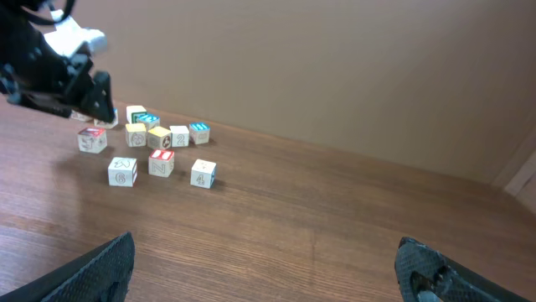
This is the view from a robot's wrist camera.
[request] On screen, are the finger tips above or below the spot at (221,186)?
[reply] below
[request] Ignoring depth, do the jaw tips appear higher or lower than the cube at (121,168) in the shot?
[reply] lower
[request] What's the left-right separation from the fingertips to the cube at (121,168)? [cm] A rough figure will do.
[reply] 19cm to the left
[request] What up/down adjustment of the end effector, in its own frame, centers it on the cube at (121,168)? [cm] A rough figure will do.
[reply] 10cm down
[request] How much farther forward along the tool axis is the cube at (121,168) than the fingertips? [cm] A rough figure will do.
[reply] approx. 25cm
